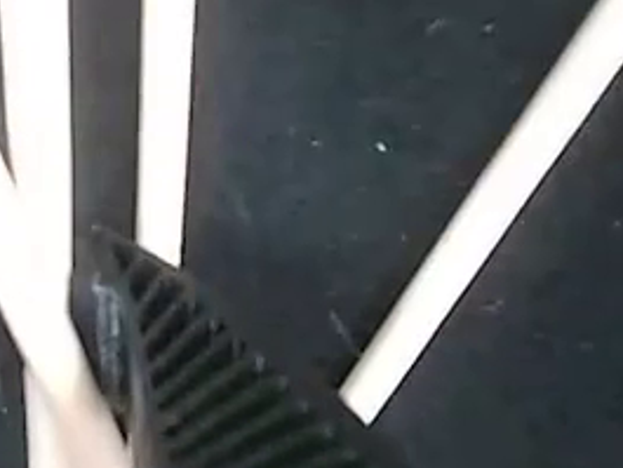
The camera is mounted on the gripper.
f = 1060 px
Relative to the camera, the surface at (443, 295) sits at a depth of 5.8in.
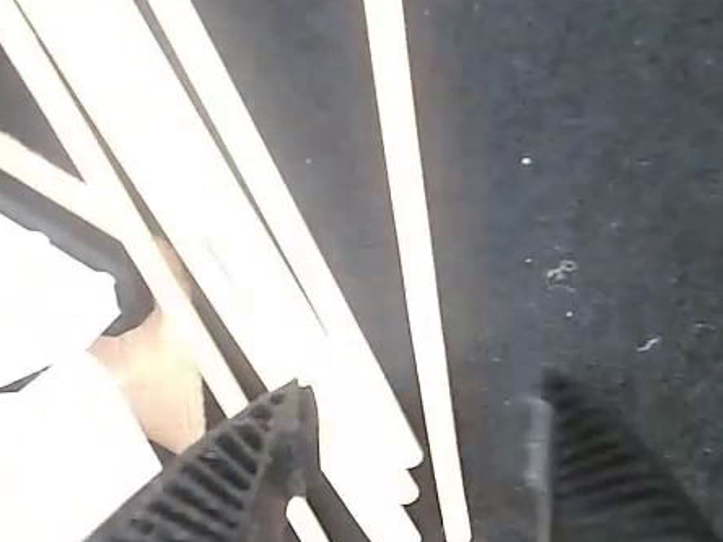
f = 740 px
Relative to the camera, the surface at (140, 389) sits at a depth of 6.6in.
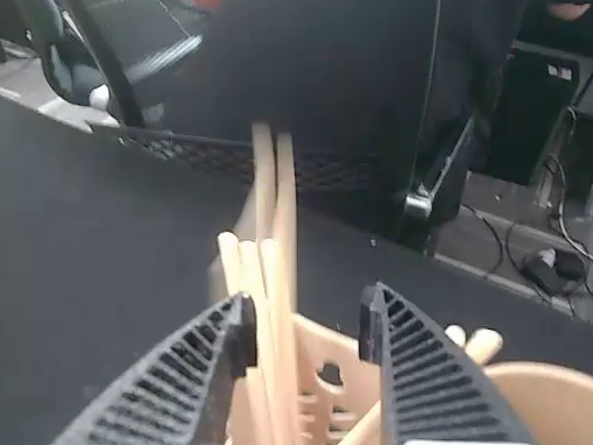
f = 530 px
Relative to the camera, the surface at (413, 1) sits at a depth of 13.5in.
